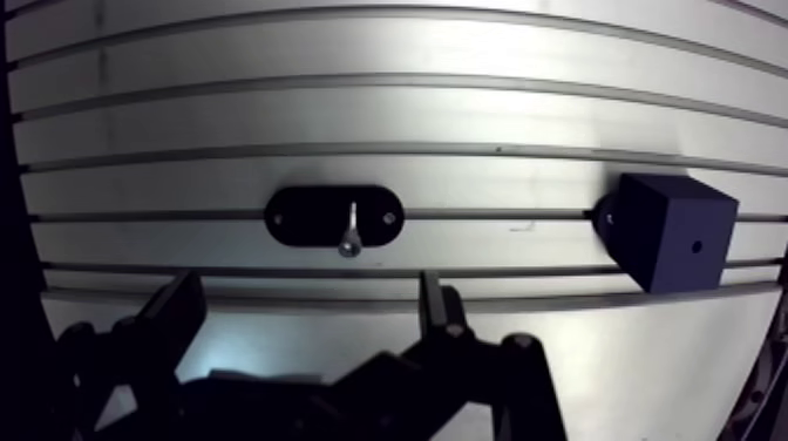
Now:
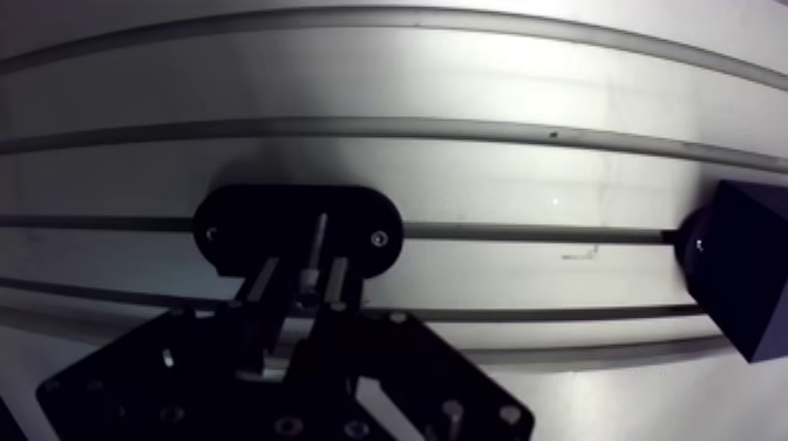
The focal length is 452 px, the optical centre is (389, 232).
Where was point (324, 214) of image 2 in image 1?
[354, 203]
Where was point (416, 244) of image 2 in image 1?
[413, 223]
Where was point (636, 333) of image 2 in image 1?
[573, 287]
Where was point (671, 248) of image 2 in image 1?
[590, 222]
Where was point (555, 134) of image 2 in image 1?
[499, 148]
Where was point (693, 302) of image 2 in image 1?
[613, 262]
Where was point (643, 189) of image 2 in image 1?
[563, 182]
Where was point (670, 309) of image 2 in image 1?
[596, 269]
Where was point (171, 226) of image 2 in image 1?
[244, 217]
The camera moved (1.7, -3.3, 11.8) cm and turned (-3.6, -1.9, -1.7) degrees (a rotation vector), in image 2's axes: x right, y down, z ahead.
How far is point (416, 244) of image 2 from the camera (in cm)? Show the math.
Match in image 1: (413, 223)
Lens distortion: small
Corrected for the turn = (413, 223) rotated by (3.6, 1.9, 1.7) degrees = (429, 195)
Shift in y = 195 - 244 = -49 px
Pixels from centre = 195 - 232 = -37 px
Depth = (focal length · move down - pixels from centre · move ahead) / shift = (452 · (-3.3) - (-37) · 11.8) / (-49) = (-1491.6 - (-436.6)) / (-49) = -1055 / (-49) = 21.5 cm
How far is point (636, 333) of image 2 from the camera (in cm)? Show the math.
Match in image 1: (573, 287)
Lens distortion: too large to triangulate
Depth ≈ 24.4 cm
